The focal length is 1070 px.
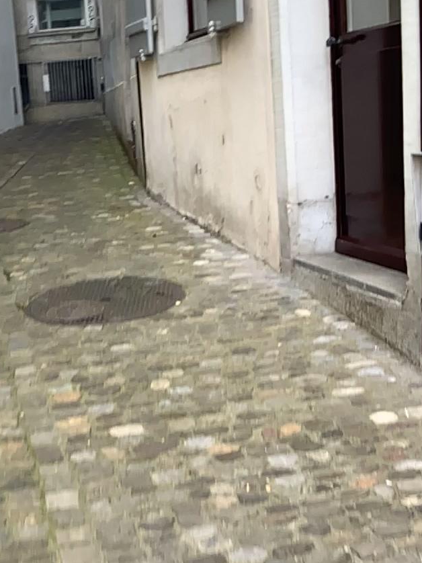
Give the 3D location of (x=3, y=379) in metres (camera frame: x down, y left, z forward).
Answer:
(0.35, 0.75, 3.83)

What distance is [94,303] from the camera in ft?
15.4

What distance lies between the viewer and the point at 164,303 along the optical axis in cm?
462

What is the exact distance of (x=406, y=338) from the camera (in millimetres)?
3687

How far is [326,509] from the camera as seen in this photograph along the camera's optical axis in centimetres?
272

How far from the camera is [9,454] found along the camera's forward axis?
3.19 m

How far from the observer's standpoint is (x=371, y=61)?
4588 mm

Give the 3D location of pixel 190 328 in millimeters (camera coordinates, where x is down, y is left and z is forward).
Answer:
(187, 83, 4254)

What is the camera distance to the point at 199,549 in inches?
101

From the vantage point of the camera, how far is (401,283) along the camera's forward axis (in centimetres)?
385

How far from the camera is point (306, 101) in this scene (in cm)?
472
